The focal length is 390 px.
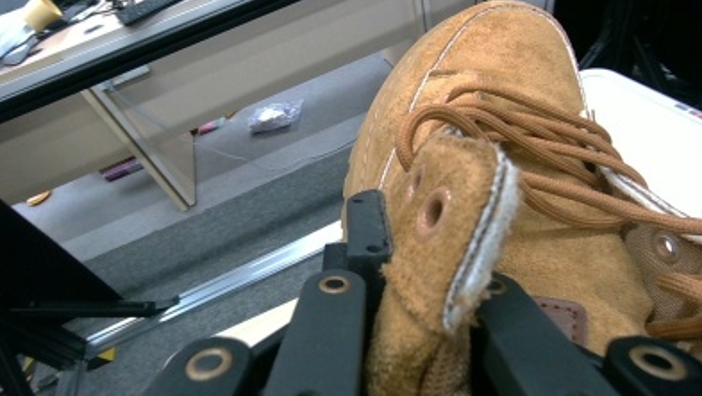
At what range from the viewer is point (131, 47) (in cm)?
81.5

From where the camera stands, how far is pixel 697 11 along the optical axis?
115.2cm

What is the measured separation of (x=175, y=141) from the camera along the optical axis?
1863mm

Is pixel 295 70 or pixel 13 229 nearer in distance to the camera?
pixel 13 229

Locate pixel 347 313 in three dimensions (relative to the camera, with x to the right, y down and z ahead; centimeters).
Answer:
(-0.1, 1.9, 6.5)

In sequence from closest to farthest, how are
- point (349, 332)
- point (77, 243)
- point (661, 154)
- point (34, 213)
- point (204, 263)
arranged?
point (349, 332), point (661, 154), point (204, 263), point (77, 243), point (34, 213)

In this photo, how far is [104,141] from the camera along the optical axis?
1.473 m

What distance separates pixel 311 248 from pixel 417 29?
0.964 metres

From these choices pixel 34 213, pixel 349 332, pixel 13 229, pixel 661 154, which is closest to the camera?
pixel 349 332

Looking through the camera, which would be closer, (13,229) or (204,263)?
(13,229)

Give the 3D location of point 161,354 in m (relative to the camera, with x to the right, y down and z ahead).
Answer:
(-0.614, 0.507, 1.263)

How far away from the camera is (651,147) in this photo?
0.283m

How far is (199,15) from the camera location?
843 millimetres

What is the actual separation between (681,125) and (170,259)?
1627 millimetres

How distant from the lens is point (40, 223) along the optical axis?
2023 mm

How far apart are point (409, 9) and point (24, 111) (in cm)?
125.8

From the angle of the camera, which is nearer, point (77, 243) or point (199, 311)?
point (199, 311)

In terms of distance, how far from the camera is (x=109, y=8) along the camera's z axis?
145.4 centimetres

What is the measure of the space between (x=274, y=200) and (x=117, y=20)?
831 mm

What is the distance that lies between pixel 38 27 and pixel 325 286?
76.37 inches

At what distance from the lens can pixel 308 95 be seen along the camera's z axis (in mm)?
2157

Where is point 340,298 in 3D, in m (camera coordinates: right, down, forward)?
(-0.002, 0.018, 0.069)

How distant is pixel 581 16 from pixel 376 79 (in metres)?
1.018
